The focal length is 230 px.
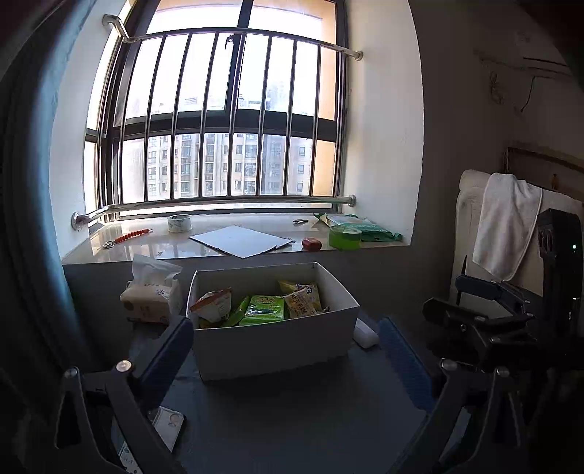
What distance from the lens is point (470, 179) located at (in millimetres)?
545

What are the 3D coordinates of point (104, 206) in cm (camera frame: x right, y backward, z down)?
(-78.5, -70.9, -19.8)

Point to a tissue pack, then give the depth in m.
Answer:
[153, 295], 0.421 m

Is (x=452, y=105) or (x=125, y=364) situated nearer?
(x=125, y=364)

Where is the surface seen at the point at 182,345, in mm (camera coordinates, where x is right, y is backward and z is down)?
(-51, -94, 45)

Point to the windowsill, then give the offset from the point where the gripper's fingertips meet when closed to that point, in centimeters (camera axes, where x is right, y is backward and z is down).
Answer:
[153,248], offset (-39.3, -44.6, -4.7)

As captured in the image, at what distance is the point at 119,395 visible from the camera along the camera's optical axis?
0.046m

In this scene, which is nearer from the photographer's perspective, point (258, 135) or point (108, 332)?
point (108, 332)

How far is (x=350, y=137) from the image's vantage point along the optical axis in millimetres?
1045

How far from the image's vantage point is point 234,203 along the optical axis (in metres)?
0.949

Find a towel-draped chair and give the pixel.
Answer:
(507,222)

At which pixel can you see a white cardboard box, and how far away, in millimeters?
(277,346), 338 millimeters

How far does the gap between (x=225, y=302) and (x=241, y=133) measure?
2.589ft

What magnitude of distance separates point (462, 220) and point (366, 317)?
1.579ft

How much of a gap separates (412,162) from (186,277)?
84.4cm

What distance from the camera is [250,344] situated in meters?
0.319

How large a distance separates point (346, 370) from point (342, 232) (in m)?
0.396

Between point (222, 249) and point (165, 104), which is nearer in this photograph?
point (222, 249)

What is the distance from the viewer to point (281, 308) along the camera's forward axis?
418 millimetres

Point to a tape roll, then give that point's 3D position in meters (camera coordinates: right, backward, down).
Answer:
(180, 223), at (-0.388, -0.740, -0.105)

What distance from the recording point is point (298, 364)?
372 millimetres

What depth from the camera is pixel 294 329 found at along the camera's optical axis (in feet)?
1.103

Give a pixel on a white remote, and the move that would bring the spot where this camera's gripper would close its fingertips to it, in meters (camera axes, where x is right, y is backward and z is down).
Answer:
[365,335], offset (0.164, -0.300, 0.141)
